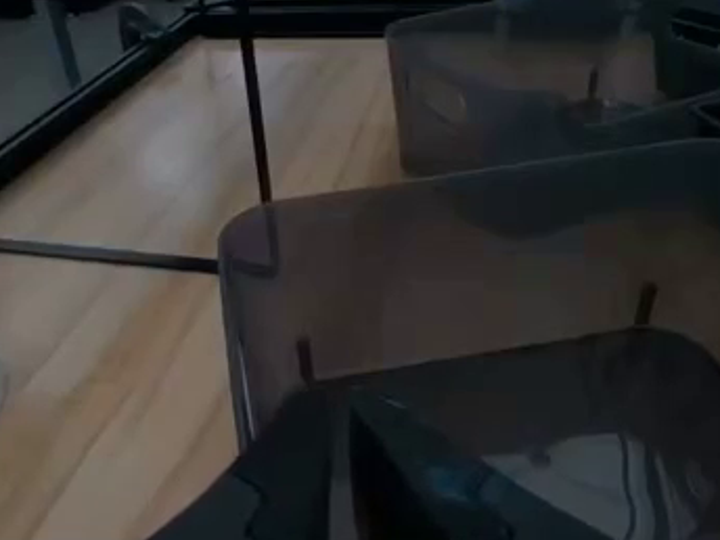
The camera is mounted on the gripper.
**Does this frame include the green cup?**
no

**Give a pixel on a grey basket, and its distance along the optical axis in mm.**
<557, 342>, 291 mm

